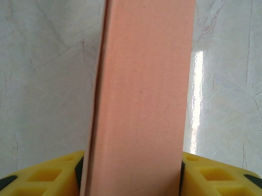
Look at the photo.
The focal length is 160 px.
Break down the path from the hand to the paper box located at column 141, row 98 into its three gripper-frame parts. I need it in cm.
right 0.4, up 4.3, back 0.8

